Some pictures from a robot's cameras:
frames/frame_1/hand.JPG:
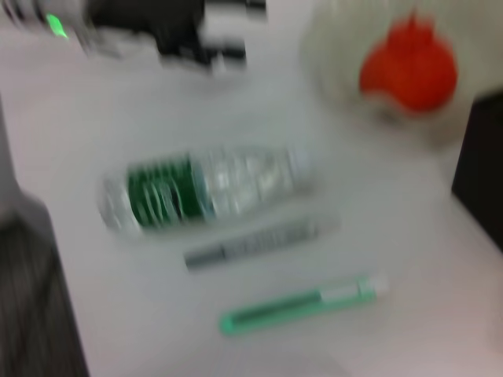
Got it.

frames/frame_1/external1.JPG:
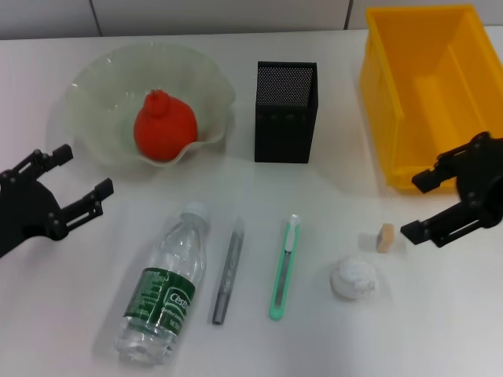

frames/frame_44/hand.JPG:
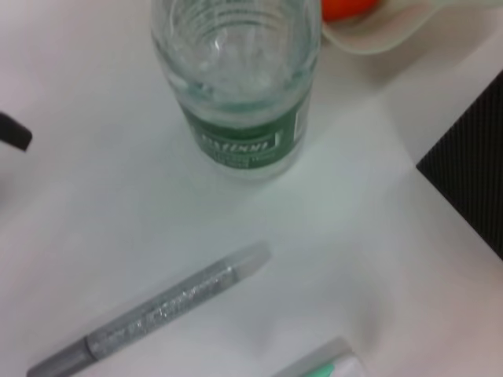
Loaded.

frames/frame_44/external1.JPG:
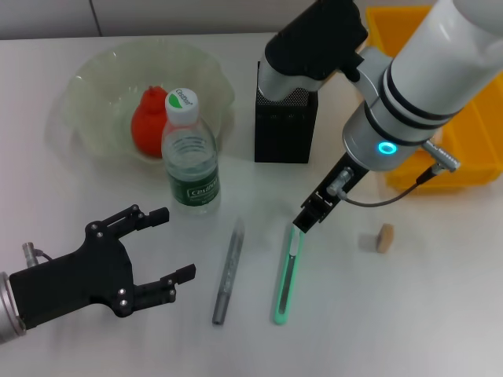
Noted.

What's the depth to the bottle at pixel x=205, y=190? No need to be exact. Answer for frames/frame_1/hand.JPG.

approximately 39 cm

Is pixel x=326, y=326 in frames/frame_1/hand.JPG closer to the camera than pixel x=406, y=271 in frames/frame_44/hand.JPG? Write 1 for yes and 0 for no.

0

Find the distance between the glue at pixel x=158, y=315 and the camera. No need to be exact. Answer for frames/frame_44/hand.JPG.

approximately 23 cm

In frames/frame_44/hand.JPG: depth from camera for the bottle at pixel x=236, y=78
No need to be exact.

approximately 16 cm

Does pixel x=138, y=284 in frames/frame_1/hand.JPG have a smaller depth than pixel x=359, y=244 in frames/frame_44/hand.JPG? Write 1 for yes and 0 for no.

0

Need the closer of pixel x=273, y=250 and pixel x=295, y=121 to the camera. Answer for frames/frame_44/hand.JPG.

pixel x=295, y=121

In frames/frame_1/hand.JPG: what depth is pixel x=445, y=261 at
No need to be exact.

approximately 35 cm

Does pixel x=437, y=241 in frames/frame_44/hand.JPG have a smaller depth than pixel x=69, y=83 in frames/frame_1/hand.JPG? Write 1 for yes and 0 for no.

1

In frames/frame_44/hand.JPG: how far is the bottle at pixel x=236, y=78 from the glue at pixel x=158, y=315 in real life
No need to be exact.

approximately 13 cm

